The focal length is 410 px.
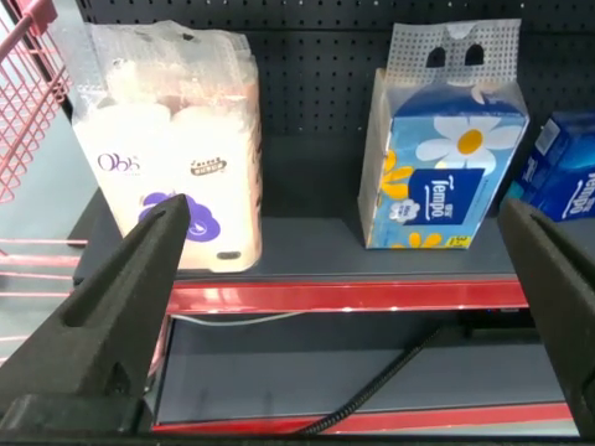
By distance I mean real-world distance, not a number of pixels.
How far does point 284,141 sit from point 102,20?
0.950 feet

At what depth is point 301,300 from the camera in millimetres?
482

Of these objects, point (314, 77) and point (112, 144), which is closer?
point (112, 144)

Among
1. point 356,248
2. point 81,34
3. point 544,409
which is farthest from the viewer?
point 544,409

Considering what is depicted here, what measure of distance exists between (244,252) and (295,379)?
42.0 centimetres

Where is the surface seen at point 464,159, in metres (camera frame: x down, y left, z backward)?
(-0.063, -0.165, -0.397)

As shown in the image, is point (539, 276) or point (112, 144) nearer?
point (539, 276)

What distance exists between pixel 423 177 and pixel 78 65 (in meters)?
0.33

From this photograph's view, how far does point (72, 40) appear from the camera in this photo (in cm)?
33.7

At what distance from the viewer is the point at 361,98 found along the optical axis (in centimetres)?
61.5

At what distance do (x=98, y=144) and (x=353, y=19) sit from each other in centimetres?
35.7

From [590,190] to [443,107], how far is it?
272 millimetres

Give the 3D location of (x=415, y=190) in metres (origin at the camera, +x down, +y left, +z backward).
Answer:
(-0.034, -0.125, -0.426)

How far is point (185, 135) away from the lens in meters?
0.36

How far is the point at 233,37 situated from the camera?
14.84 inches

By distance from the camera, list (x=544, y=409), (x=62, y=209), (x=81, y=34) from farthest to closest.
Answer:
(x=62, y=209) → (x=544, y=409) → (x=81, y=34)

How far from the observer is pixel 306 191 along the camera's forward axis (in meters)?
0.57

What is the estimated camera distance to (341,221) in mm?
538

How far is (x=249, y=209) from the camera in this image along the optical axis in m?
0.43

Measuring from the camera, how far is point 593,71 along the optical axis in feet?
1.91

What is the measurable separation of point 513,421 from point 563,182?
484 mm

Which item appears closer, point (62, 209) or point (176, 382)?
point (176, 382)

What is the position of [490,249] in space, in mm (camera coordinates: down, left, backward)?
(34, -244, -507)
